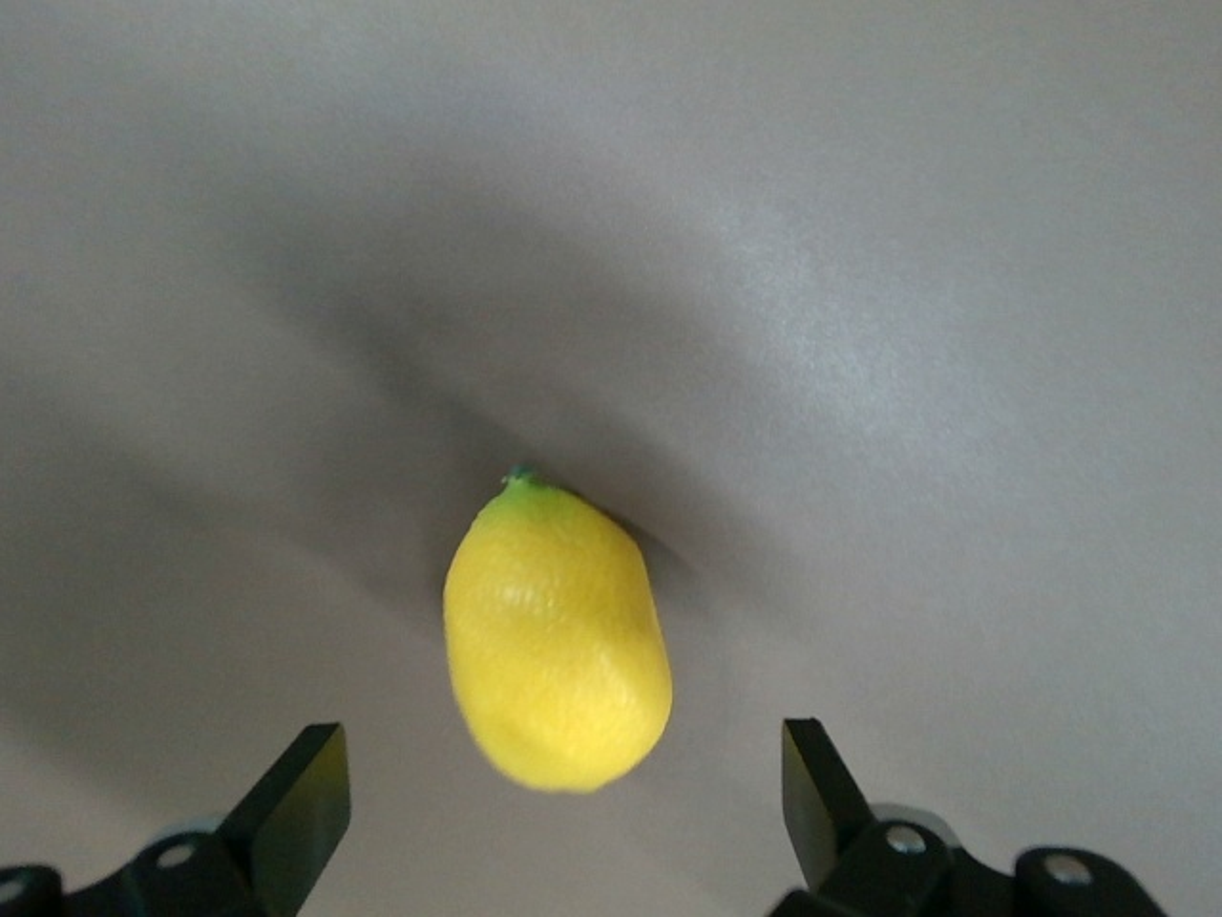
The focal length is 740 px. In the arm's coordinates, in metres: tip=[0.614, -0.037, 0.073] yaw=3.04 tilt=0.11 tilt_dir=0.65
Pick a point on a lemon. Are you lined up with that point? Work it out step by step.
Lemon: pixel (560, 640)
Spot straight below the gripper: (579, 679)
Offset right in the image ≈ -0.005 m
Offset up in the image ≈ 0.010 m
Image right, in the arm's axes = (cos(yaw), sin(yaw)) = (cos(3.04), sin(3.04)) = (-0.995, 0.101)
Image up, in the arm's axes = (-sin(yaw), cos(yaw)) = (-0.101, -0.995)
Move = offset right * image right + offset up * image up = -0.005 * (-0.995, 0.101) + 0.010 * (-0.101, -0.995) = (0.004, -0.010) m
New position = tip + move = (0.614, -0.037) + (0.004, -0.010) = (0.618, -0.047) m
Length of the move = sqrt(0.004^2 + (-0.010)^2) = 0.011 m
Lined up (within 0.02 m)? 0.011 < 0.02, so yes
